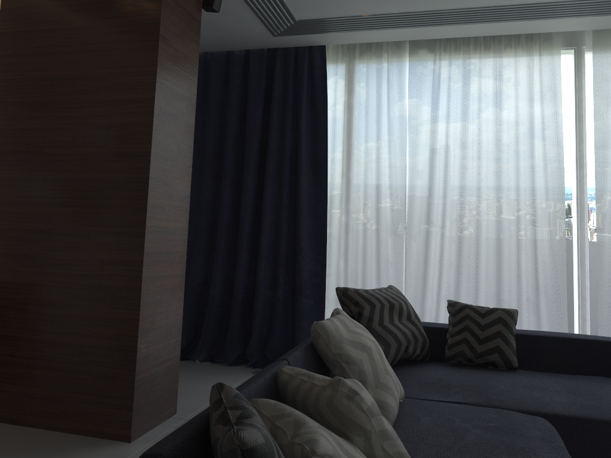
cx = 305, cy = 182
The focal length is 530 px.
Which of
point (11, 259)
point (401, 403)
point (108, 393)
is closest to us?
point (401, 403)

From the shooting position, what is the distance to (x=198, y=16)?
3.18 m

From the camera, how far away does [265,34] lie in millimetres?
4032

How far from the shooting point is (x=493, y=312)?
3126mm

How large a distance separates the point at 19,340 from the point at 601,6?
12.9 feet

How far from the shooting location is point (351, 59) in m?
4.23

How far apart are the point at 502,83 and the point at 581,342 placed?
6.17 feet

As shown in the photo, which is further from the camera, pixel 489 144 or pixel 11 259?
pixel 489 144

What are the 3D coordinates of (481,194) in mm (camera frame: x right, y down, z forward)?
(1292, 94, 3875)

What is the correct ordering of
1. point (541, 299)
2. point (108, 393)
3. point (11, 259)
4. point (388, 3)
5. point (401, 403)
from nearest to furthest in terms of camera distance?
point (401, 403), point (108, 393), point (11, 259), point (388, 3), point (541, 299)

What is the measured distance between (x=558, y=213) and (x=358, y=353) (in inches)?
93.4

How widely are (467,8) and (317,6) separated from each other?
0.98m

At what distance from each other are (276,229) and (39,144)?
1885mm

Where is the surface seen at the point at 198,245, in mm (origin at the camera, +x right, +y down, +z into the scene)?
(-868, 517, 4297)

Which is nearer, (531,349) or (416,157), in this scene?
(531,349)

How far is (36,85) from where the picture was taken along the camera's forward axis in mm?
2912

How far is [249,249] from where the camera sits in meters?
4.22

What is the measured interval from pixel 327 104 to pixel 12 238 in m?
2.40

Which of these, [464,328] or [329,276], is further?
[329,276]

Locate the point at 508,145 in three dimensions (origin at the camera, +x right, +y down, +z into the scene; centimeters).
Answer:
(151, -27, 391)

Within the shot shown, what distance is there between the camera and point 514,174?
384cm

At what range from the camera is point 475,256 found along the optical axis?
3835 mm

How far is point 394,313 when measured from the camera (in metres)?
3.03
